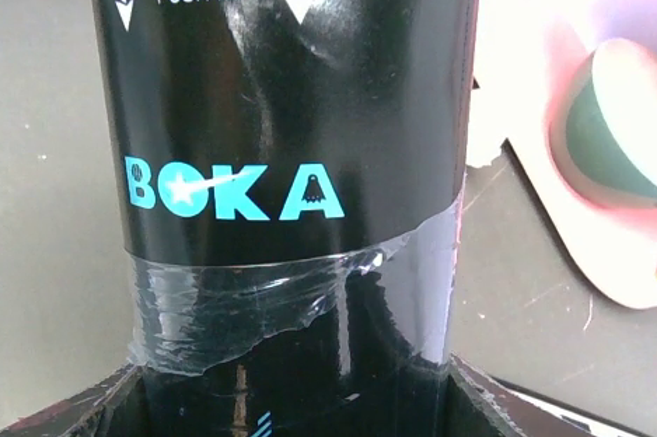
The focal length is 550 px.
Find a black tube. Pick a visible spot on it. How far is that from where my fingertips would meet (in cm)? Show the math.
Where the fingertips would meet: at (302, 355), depth ~ 14.9 cm
Black tube: at (290, 76), depth ~ 7.3 cm
Ahead = object depth - fingertip depth = 7.3 - 14.9 = -7.6 cm
Right of the fingertips ~ 0.0 cm
Down from the fingertips ~ -4.8 cm
Distance = sqrt(ahead**2 + right**2 + down**2) = sqrt((-7.6)**2 + 0.0**2 + (-4.8)**2) = 9.0 cm
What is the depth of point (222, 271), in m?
0.084
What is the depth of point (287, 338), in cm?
8.6
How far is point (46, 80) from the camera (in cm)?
33.4
